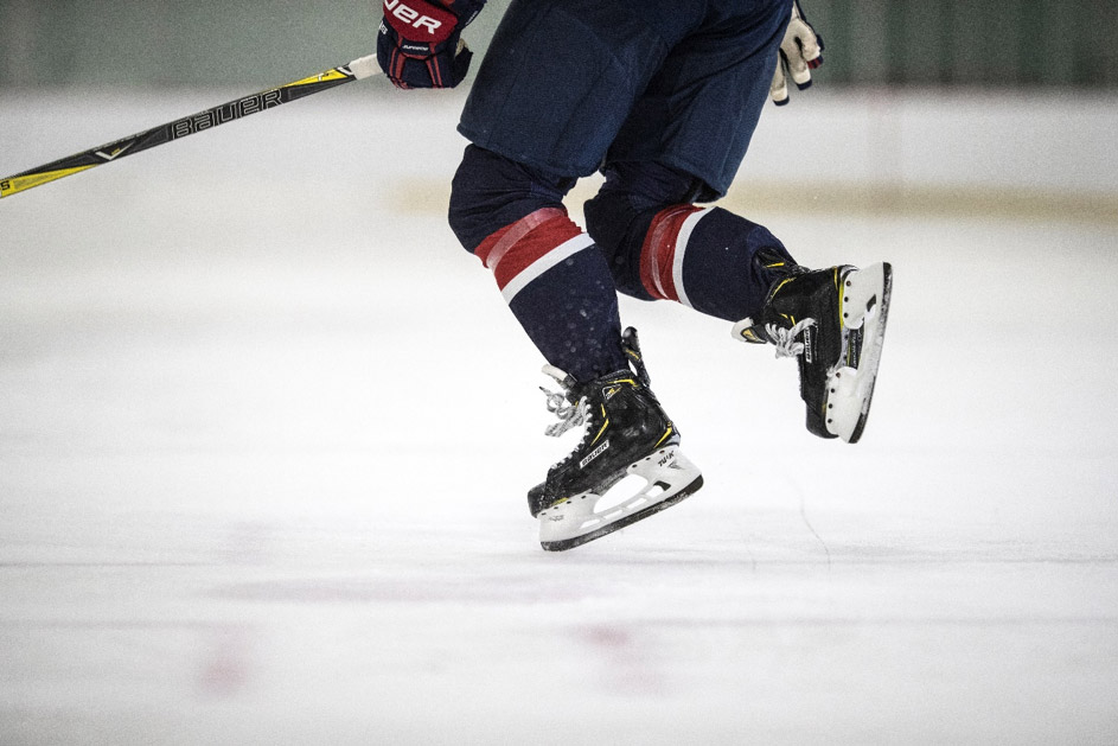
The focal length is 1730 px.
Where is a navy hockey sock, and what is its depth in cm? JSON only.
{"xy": [538, 261], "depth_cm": 272.4}
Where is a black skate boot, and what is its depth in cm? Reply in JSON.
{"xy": [608, 456], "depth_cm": 267.0}
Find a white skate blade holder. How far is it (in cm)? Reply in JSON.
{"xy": [864, 369], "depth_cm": 277.2}
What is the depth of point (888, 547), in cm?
266.6
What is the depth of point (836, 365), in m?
2.794
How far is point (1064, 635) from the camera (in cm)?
232.7
